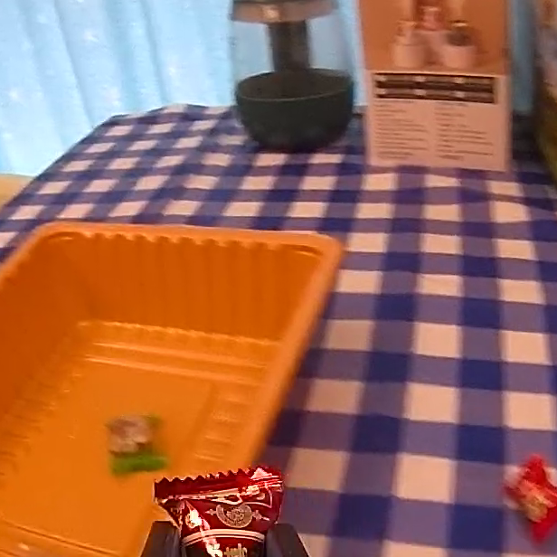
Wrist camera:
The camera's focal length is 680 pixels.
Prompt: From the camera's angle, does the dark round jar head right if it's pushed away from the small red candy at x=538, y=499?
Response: no

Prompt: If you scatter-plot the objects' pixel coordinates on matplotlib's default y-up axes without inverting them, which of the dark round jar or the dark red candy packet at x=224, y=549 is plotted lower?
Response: the dark round jar

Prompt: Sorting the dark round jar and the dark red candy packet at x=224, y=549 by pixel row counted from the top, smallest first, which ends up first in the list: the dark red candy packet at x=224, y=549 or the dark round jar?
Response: the dark round jar

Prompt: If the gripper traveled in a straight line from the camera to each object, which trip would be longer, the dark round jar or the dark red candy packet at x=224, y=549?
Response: the dark round jar

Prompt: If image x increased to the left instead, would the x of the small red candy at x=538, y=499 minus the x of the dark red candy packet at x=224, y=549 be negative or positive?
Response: negative

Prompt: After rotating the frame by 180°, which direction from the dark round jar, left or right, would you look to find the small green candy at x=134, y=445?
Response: right

